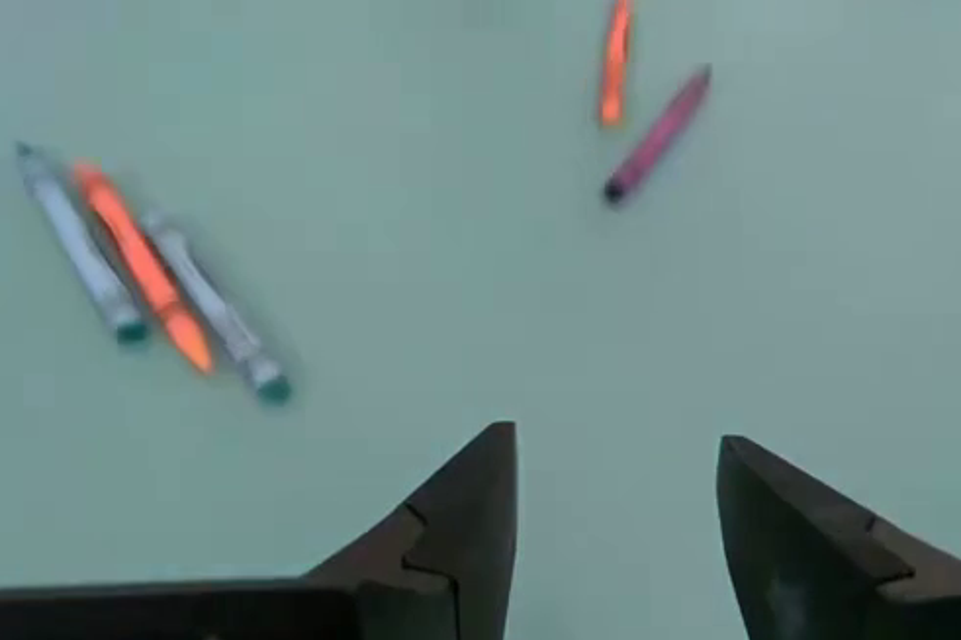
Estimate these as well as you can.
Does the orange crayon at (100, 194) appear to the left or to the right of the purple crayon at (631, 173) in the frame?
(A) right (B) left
B
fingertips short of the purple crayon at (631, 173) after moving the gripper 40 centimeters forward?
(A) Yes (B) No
B
